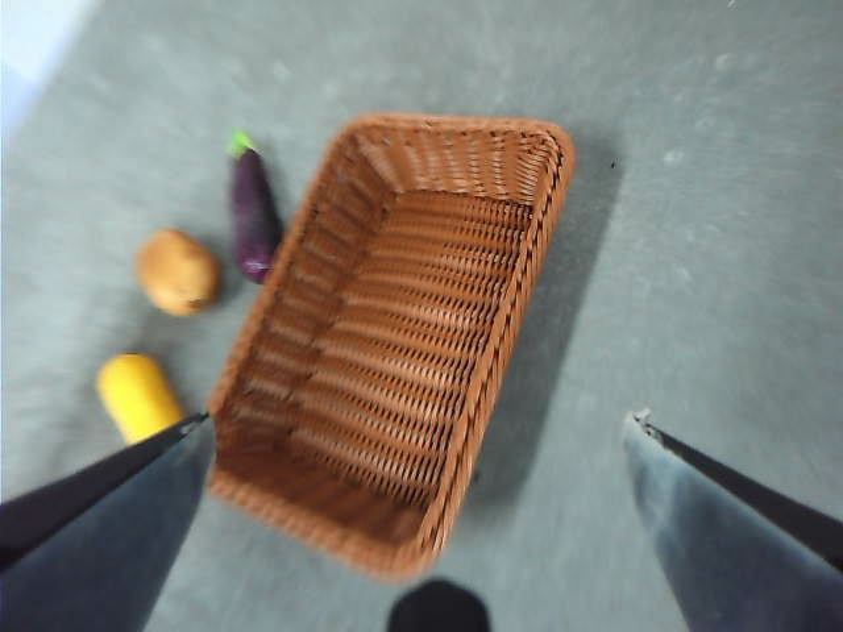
Sideways move to line up with the brown-orange oval potato at pixel x=177, y=269, please. Reply in plain English.
Compared with the fingertips, the brown-orange oval potato at pixel x=177, y=269 sits off to the side by 21.1cm to the left.
Do we move right or left to line up with the basket at pixel x=352, y=400? Reply in plain English.
Measured against the claw, the basket at pixel x=352, y=400 lies left.
Along the line the hand is pointing, how far ahead of the fingertips does the basket at pixel x=352, y=400 lie? Reply in plain English.
The fingertips would draw level with the basket at pixel x=352, y=400 after a forward move of 25.3cm.
Approach-axis distance from fingertips to the brown-orange oval potato at pixel x=177, y=269, please. Reply in plain English.
Along the tool axis, the brown-orange oval potato at pixel x=177, y=269 sits beyond the tool tip by 36.1cm.
